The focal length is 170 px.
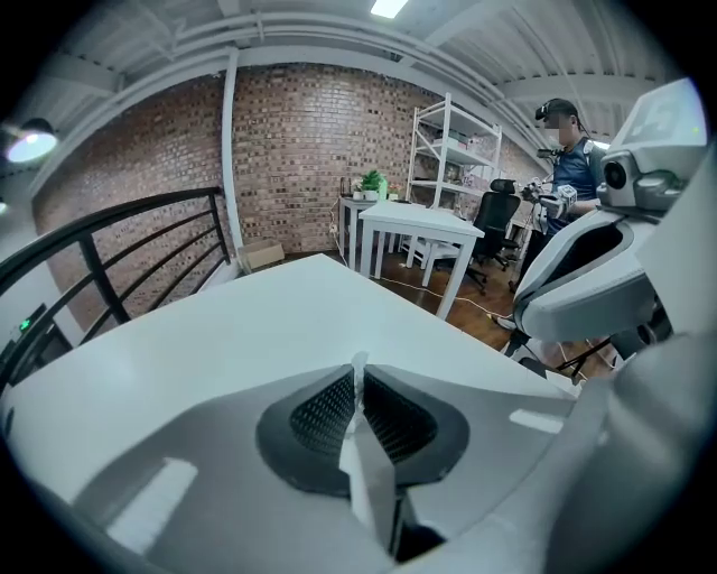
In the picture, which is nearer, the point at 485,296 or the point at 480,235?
the point at 480,235

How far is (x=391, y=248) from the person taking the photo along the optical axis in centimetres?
238.0

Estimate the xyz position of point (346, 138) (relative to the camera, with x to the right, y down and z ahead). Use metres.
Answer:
(-0.118, -1.614, 1.514)

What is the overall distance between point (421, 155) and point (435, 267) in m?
1.491

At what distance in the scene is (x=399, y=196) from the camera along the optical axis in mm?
2047

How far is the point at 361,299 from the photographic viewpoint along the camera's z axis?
7.90 inches

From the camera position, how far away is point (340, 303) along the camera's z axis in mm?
194

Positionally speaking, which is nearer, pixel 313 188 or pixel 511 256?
pixel 313 188

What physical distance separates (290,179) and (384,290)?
195.5cm

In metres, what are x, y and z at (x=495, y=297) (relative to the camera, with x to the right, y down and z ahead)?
(1.500, 0.136, 1.538)

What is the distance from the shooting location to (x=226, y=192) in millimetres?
1337

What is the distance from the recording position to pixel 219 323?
15.1 cm

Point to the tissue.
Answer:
[360,369]

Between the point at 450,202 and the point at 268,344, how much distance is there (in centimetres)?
298.0

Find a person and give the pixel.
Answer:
(571, 156)

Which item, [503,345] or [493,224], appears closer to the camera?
[503,345]

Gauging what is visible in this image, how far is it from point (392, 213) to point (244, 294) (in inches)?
32.76

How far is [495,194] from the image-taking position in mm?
1443

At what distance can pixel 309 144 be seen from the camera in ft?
4.761
